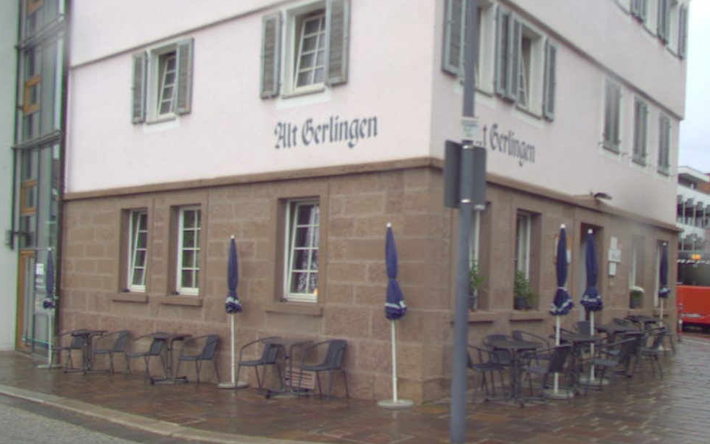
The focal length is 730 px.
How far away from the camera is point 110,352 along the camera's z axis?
12.3 m

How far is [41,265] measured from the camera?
51.2 feet

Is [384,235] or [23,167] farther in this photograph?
[23,167]

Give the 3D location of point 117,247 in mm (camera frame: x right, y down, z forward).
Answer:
(-4237, 442, 13086)

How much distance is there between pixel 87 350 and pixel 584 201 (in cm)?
928

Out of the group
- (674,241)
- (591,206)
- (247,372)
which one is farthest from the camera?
(674,241)

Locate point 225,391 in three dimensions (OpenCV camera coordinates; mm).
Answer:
(-1879, 2410, 10502)

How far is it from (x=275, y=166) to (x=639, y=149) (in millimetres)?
7925

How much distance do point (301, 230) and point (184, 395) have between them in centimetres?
323

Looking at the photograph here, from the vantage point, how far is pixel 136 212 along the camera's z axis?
1323 cm

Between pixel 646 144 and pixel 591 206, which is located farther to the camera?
pixel 646 144

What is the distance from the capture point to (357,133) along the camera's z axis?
9.72 metres

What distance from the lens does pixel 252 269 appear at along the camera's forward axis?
35.2 feet

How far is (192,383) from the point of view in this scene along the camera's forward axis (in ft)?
36.9

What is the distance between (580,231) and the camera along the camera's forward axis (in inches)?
481

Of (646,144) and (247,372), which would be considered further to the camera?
(646,144)

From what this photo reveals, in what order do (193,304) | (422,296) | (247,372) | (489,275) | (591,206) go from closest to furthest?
(422,296)
(489,275)
(247,372)
(193,304)
(591,206)

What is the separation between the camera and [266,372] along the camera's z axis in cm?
979

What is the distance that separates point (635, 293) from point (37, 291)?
12761mm

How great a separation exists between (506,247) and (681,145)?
28.5 feet

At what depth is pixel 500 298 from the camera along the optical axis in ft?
33.1

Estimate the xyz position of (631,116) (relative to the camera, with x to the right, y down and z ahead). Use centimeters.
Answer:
(541, -199, 1435)

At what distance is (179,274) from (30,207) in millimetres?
6982
